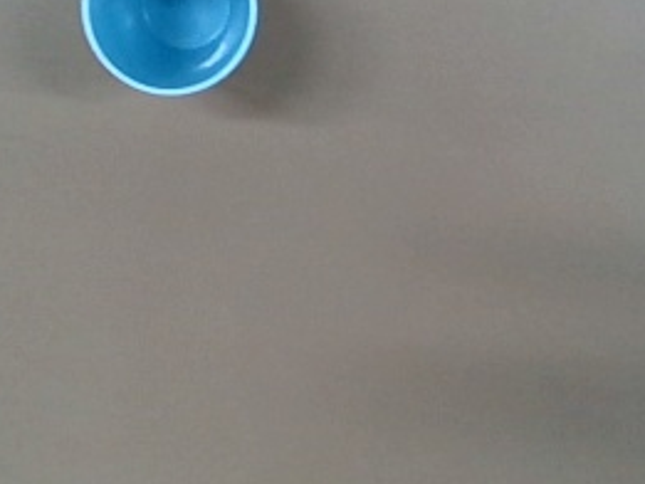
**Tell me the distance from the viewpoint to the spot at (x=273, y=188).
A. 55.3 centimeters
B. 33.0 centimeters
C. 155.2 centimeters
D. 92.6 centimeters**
A

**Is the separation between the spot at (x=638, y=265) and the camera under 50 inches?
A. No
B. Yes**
B

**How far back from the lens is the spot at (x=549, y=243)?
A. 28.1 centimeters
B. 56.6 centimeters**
B

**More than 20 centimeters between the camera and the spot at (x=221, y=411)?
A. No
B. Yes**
B

